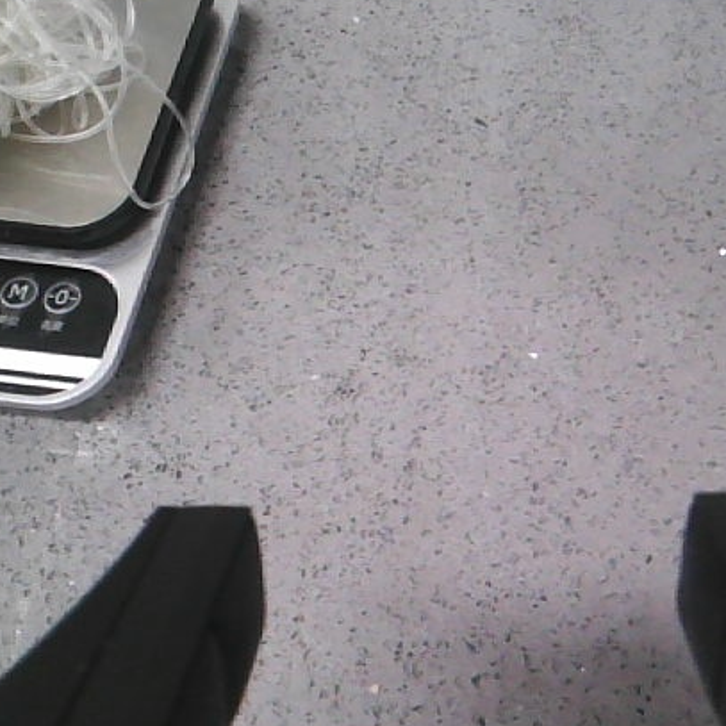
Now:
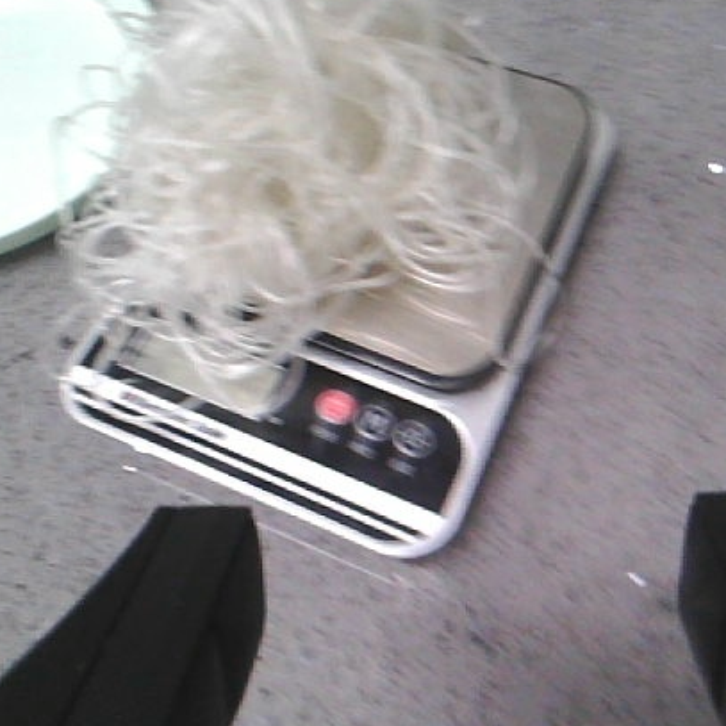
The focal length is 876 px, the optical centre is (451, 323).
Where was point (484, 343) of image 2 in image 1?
[122, 191]
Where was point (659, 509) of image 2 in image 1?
[328, 313]
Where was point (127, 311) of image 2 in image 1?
out of view
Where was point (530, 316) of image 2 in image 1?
[174, 166]
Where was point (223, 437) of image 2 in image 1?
out of view
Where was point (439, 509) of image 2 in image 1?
[99, 354]
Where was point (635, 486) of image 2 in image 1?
[306, 302]
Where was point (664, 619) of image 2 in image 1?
[341, 406]
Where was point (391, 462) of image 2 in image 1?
[44, 325]
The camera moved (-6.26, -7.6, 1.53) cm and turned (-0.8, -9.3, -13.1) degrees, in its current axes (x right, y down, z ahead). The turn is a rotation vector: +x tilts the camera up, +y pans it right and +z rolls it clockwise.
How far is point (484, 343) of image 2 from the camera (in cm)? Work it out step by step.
Match in image 1: (122, 191)
Lens distortion: small
Corrected for the turn = (122, 191) rotated by (0.8, 9.3, 13.1) degrees = (312, 132)
Disparity in y = 132 − 343 = -211 px
Pixels from centre = 132 − 323 = -191 px
Depth = (focal length × move down − pixels from centre × move ahead) / disparity = (876 × (-7.6) − (-191) × 1.53) / (-211) = (-6657.6 − (-292.23)) / (-211) = -6365.37 / (-211) = 30.2 cm
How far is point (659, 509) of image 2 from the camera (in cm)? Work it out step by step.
Match in image 1: (328, 313)
Lens distortion: small
Corrected for the turn = (328, 313) rotated by (0.8, 9.3, 13.1) degrees = (477, 290)
Disparity in y = 290 − 509 = -219 px
Pixels from centre = 290 − 323 = -33 px
Depth = (focal length × move down − pixels from centre × move ahead) / disparity = (876 × (-7.6) − (-33) × 1.53) / (-219) = (-6657.6 − (-50.49)) / (-219) = -6607.11 / (-219) = 30.2 cm
